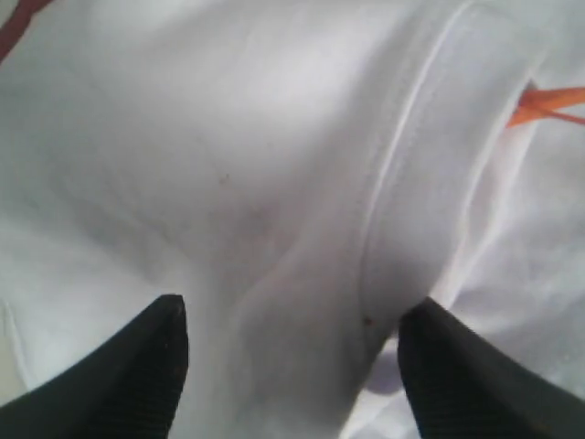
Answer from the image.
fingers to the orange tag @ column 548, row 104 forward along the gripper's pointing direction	1.8 cm.
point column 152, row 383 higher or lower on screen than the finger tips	Lower.
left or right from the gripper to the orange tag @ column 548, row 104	Right.
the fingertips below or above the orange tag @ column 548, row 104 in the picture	Below.
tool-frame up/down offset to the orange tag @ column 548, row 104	Up 5.5 cm.
